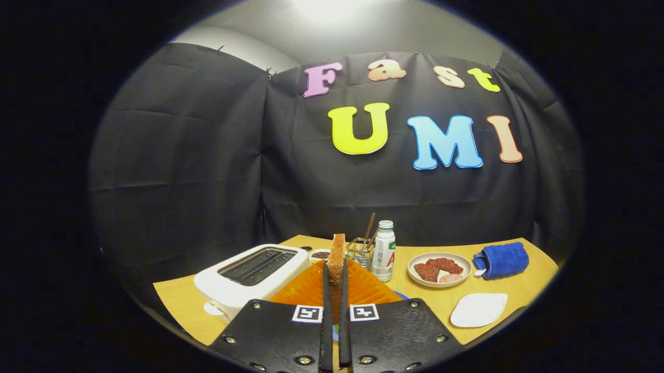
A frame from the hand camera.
(1) whats closer to the camera the spot at (305, 257) or the spot at (457, 254)
Tell me briefly.
Solution: Pretty sure it's the spot at (305, 257).
(2) Given the white bottle and the spot at (232, 255), return the one farther from the camera. Tell me briefly.
Solution: the spot at (232, 255)
(3) For the toaster and the spot at (195, 210), which is farther from the camera? Tell me briefly.
Solution: The spot at (195, 210), by depth.
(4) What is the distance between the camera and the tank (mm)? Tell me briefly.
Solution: This photo doesn't show any tank.
